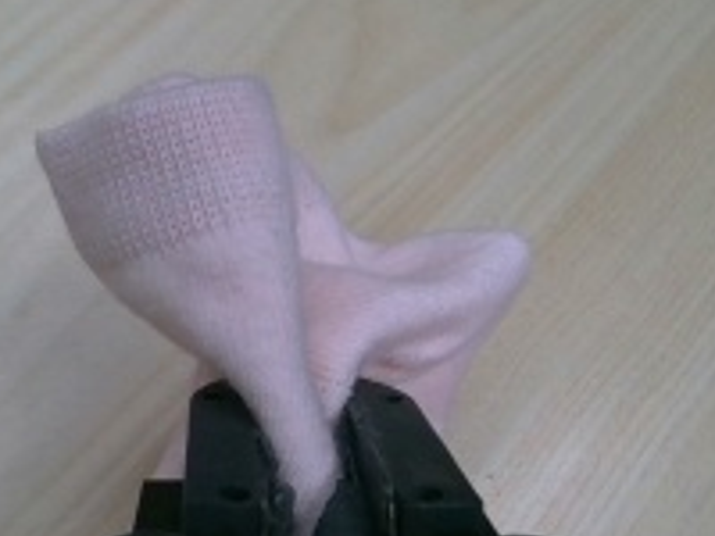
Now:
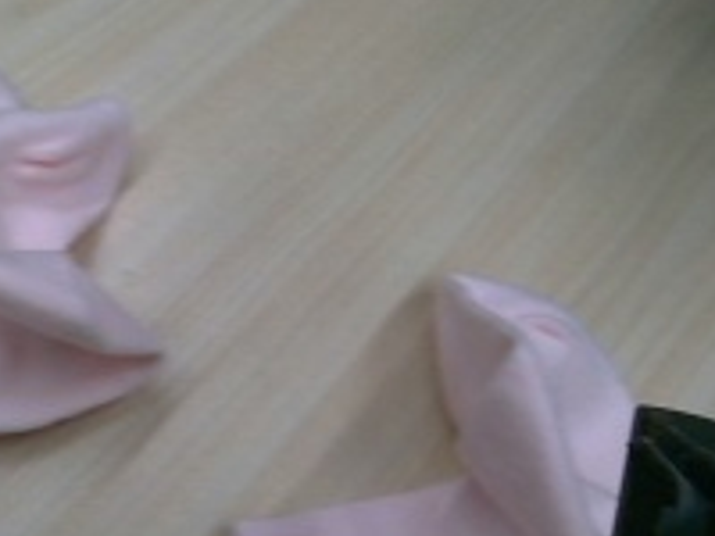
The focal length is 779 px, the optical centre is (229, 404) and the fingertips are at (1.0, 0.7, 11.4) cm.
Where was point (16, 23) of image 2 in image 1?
[330, 138]
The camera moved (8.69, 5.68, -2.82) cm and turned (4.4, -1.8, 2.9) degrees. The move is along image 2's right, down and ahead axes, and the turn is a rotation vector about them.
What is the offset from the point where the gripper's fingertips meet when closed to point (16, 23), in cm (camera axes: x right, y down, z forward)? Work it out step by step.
In image 1: (330, 138)
Lens distortion: small
With the camera's turn undone = (330, 138) rotated by (-4.4, 1.8, -2.9) degrees = (341, 197)
Shift in x = 341 - 16 = 325 px
Pixels from centre = 341 - 229 = 112 px
Depth = (focal length * move right - pixels from centre * move ahead) / shift = (779 * 8.69 - 112 * (-2.82)) / 325 = (6769.51 - (-315.84)) / 325 = 7085.35 / 325 = 21.8 cm
Right of the camera = (x - centre x) * depth / focal length = (16 - 229) * 21.8 / 779 = -6.0 cm
Down from the camera = (y - centre y) * depth / focal length = (23 - 404) * 21.8 / 779 = -10.7 cm
From the fingertips = (right, down, depth) - fingertips = (-6.0, -10.7, 21.8) - (1.0, 0.7, 11.4) = (-7.0, -11.4, 10.4) cm
Would the fingertips close on that exact spot? no
